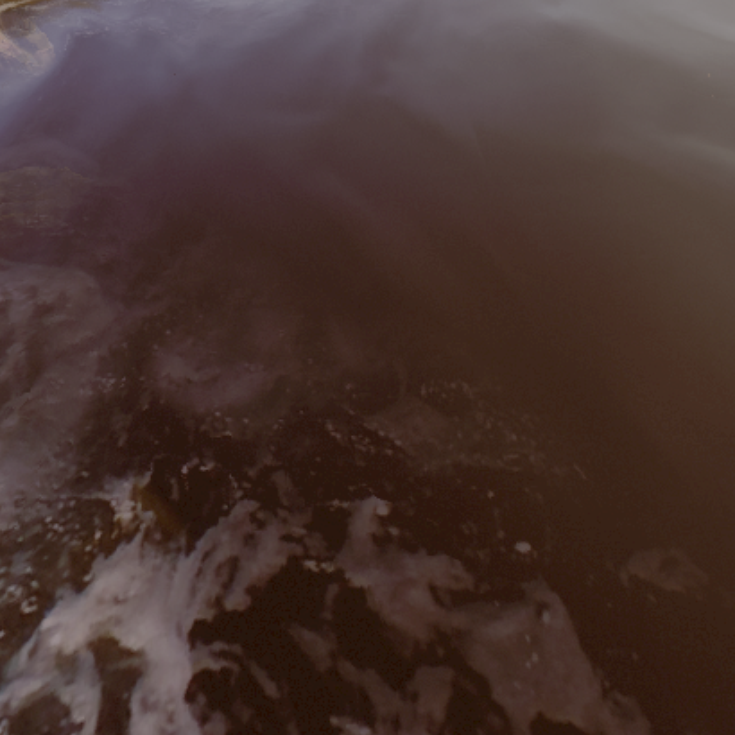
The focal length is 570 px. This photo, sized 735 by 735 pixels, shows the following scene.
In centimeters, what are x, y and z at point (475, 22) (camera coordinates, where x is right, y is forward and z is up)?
(95, 570, 321)

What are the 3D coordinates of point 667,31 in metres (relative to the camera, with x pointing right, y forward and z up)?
(2.39, 5.22, 2.74)

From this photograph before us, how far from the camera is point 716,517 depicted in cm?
232

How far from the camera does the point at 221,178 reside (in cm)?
414

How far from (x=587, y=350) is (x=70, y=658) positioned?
2501 millimetres

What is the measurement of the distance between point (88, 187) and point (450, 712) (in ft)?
13.7

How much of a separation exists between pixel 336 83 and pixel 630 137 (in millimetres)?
2382

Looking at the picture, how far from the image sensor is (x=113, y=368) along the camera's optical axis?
292cm

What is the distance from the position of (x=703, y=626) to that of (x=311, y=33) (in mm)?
5946

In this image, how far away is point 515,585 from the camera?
2.15 metres

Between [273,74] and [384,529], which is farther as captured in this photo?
[273,74]

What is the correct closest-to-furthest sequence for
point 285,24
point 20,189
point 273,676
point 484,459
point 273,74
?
point 273,676
point 484,459
point 20,189
point 273,74
point 285,24

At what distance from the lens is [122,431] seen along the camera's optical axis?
264 centimetres

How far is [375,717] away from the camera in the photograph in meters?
1.85

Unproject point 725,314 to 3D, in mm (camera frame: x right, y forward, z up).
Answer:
(1666, 3025, 242)

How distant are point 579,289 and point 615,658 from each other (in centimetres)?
183

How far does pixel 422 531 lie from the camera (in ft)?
7.50

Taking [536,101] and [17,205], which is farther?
[536,101]

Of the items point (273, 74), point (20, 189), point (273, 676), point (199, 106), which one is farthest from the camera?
point (273, 74)

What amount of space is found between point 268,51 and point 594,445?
5025mm

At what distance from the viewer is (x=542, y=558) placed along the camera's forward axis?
221 cm

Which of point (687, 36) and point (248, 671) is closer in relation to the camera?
point (248, 671)

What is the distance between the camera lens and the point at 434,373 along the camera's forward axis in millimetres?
2827
